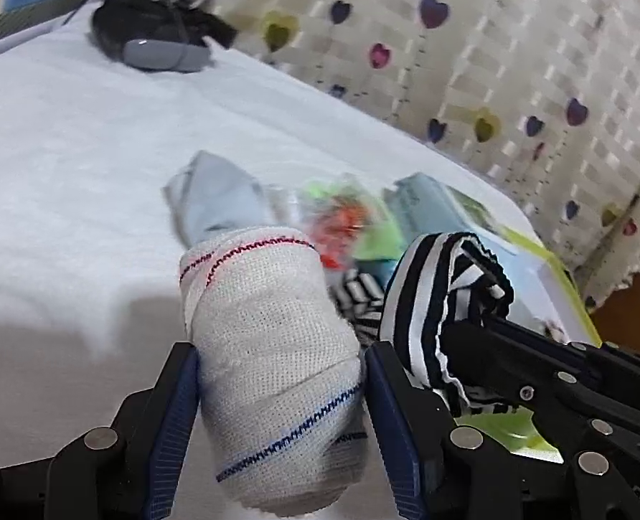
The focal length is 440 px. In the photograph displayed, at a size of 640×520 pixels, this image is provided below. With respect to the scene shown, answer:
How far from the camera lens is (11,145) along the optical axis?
0.249m

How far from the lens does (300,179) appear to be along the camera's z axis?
405 mm

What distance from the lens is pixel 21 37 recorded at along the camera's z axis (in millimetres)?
381

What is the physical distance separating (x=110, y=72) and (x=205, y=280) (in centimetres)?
38.4

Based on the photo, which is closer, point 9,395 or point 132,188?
point 9,395

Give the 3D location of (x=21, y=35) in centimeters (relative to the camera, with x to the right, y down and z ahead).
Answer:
(-34.6, -26.3, 38.3)

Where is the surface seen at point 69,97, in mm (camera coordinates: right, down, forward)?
(-217, -141, 323)

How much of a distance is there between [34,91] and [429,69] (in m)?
0.699

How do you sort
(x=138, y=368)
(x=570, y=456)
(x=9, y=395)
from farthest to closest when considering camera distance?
(x=138, y=368) > (x=9, y=395) > (x=570, y=456)

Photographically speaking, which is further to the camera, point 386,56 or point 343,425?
point 386,56

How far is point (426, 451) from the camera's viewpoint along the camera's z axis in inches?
3.03

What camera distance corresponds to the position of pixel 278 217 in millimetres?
275

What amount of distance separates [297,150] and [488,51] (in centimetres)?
53.7

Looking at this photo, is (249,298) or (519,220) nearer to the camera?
(249,298)

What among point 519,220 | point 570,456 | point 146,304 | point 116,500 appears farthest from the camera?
point 519,220

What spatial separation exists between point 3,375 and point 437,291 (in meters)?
0.181

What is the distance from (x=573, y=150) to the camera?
0.913 meters

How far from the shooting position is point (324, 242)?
0.278 m

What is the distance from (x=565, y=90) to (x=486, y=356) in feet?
2.974

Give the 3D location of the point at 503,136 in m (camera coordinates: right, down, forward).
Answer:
(0.396, -0.257, 0.865)

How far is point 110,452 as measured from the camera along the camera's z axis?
2.78 inches

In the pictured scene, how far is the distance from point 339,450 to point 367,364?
2.4 cm

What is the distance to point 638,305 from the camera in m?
0.998
